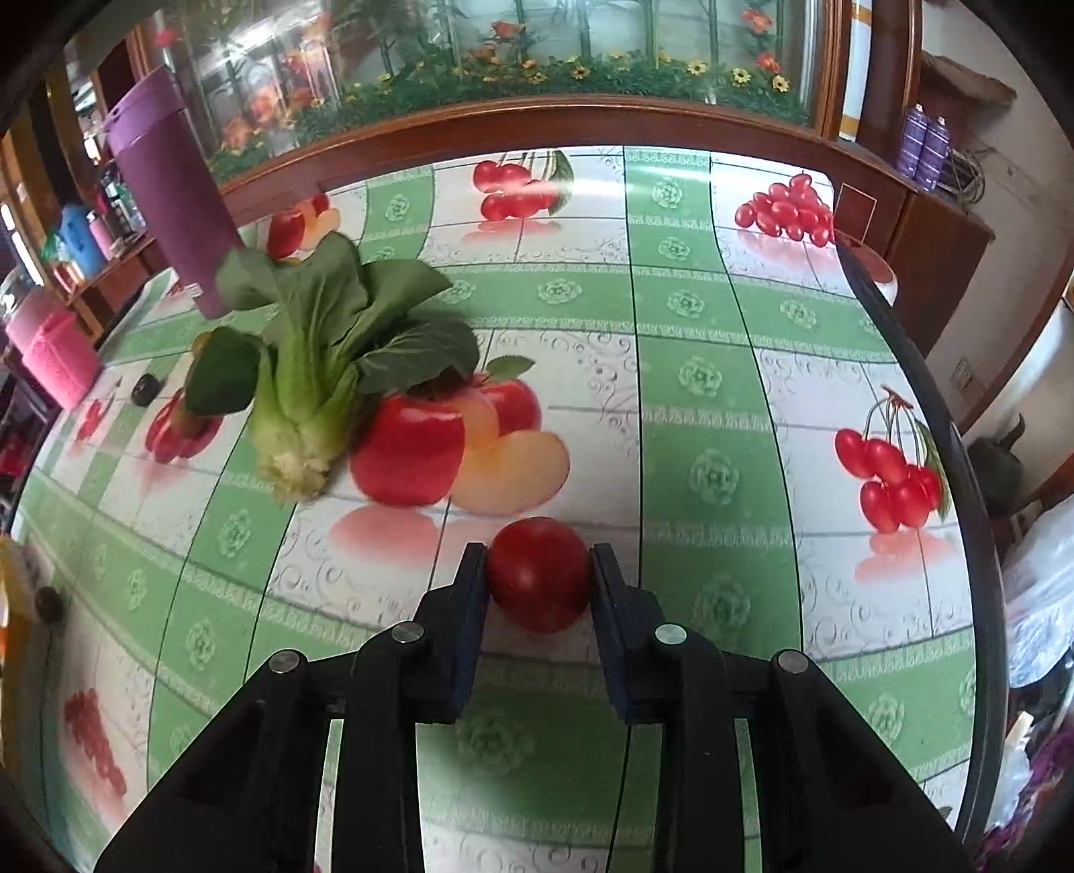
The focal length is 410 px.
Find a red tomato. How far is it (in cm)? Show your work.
Location: (538, 571)
Endpoints: (486, 574), (591, 574)
Span in the image = 591 - 486 = 105 px
Real span ~ 2.8 cm
Depth = focal length * real span / span in the image = 410 * 2.8 / 105 = 10.9 cm
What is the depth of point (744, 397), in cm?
15.9
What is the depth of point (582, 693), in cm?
10.5
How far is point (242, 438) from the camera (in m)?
0.172
